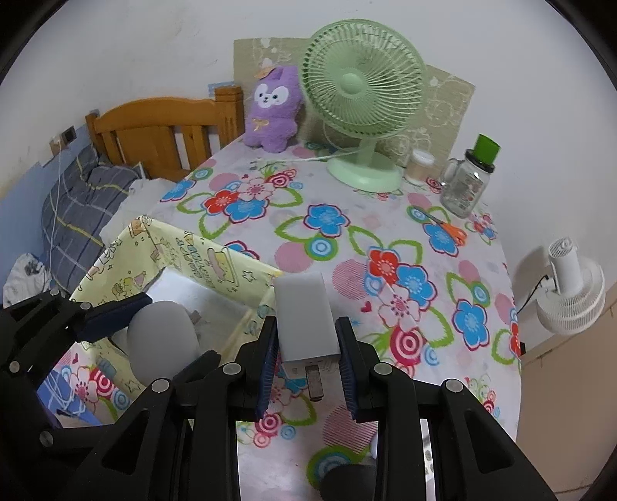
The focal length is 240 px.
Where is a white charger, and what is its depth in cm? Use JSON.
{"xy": [305, 316], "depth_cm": 10.5}
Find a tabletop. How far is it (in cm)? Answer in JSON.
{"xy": [347, 247], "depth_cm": 35.0}
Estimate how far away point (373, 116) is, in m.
0.30
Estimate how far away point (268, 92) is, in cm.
43.2
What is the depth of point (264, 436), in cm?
19.1
